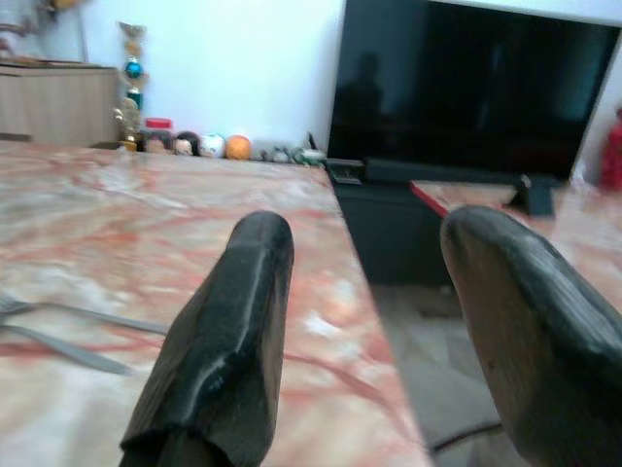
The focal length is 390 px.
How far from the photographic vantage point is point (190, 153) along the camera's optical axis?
155.8 centimetres

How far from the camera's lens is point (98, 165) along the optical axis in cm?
85.2

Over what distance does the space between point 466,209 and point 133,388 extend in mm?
280

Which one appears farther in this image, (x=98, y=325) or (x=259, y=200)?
(x=259, y=200)

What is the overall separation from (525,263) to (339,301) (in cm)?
35.5

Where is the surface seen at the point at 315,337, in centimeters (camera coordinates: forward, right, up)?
(35.7, 0.6, -10.3)

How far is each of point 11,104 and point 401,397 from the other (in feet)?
3.943

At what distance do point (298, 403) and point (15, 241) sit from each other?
420mm

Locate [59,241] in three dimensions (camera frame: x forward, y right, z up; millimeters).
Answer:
(487, -316, -21)

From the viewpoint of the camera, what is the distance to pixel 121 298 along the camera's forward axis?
38.5 cm

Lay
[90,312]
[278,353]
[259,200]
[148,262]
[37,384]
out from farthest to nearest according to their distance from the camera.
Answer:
[259,200] > [148,262] > [90,312] > [37,384] > [278,353]

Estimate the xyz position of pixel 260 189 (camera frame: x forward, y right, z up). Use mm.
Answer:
(781, -97, 73)

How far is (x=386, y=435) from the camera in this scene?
26.7 cm

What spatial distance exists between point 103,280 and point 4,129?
3.024ft

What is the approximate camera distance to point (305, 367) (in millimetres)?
321

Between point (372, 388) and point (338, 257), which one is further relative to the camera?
point (338, 257)

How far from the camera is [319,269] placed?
0.479m

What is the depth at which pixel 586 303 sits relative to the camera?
61mm

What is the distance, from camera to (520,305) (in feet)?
0.220

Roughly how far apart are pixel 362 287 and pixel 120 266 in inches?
11.02

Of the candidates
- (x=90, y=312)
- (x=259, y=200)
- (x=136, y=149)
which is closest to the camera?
(x=90, y=312)

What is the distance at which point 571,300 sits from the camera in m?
0.061

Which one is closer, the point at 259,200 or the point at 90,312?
the point at 90,312
